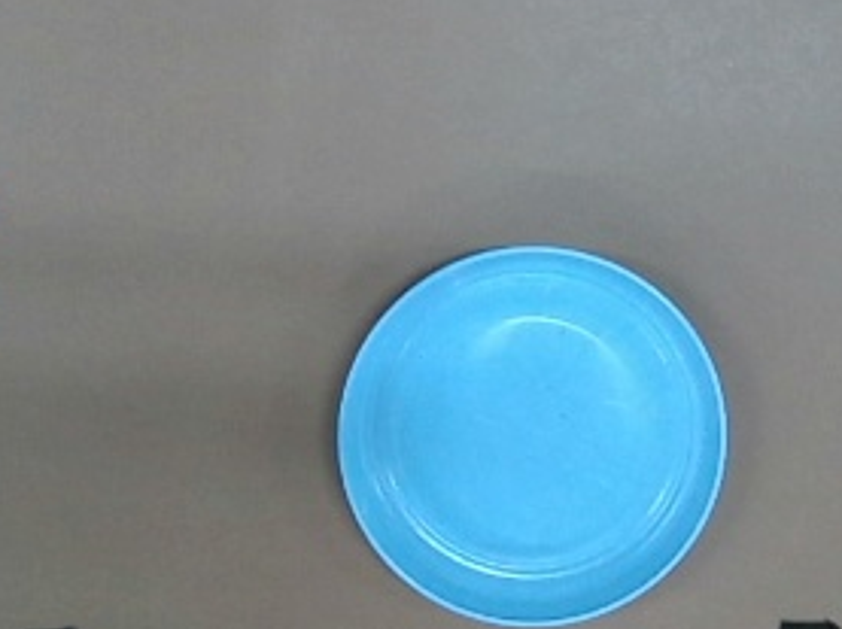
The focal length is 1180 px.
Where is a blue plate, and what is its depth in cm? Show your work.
Pixel: (533, 411)
Edge pixels: (338, 436), (724, 436)
Apparent size = 724 - 338 = 386 px
Real size ~ 19.7 cm
Depth = focal length * real size / apparent size = 1180 * 19.7 / 386 = 60.2 cm
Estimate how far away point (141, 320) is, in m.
0.62
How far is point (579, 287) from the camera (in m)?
0.61
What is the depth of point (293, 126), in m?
0.61
